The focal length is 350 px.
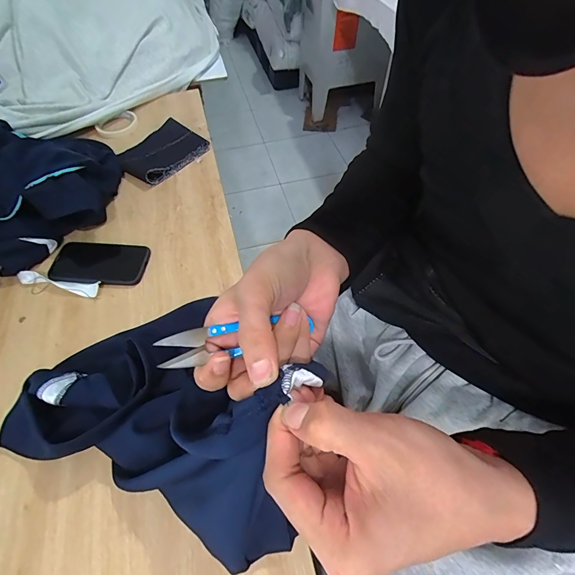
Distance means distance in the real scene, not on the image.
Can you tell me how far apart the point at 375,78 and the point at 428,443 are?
227.2 cm

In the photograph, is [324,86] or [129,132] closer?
[129,132]

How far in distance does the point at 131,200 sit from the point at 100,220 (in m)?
0.072

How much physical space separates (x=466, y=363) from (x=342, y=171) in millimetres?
1831

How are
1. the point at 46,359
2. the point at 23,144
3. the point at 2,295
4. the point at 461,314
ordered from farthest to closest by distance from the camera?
the point at 23,144, the point at 2,295, the point at 46,359, the point at 461,314

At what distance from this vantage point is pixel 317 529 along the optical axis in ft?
0.577

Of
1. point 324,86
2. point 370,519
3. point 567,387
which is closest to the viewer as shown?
point 370,519

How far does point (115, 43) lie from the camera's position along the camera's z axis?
30.72 inches

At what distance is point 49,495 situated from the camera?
15.10 inches

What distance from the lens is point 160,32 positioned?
83.1 centimetres

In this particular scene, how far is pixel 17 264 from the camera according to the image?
555 millimetres

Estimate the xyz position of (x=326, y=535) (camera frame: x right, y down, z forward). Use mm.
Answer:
(18, 120, 173)

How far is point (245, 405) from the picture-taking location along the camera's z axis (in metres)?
0.217

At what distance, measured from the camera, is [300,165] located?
1.991 m

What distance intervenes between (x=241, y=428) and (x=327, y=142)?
210.7cm

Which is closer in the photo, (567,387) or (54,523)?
(567,387)

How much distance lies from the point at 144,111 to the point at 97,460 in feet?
2.521

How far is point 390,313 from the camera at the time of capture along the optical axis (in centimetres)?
41.0

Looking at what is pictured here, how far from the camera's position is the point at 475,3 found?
21.1 centimetres

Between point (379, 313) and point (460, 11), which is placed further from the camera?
point (379, 313)

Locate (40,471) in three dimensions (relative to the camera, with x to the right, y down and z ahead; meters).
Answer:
(-0.285, 0.212, 0.394)

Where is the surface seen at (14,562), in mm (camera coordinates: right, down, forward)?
(-278, 279, 348)

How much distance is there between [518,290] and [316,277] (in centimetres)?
15.5
